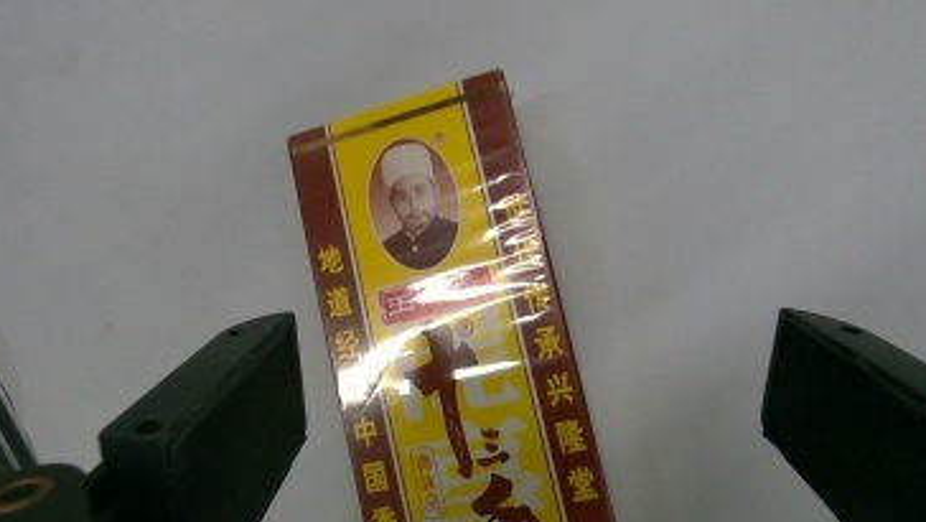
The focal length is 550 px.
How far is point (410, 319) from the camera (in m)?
0.13
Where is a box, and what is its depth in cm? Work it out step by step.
Position in the image: (482, 482)
Edge pixels: (334, 367), (563, 316)
Apparent span = √((563 - 334)² + (367 - 316)²) = 235 px
Physical span ≈ 5.7 cm
Distance = focal length × physical span / apparent span = 550 × 5.7 / 235 = 13.3 cm
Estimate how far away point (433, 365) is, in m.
0.13
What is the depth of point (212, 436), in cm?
6.8
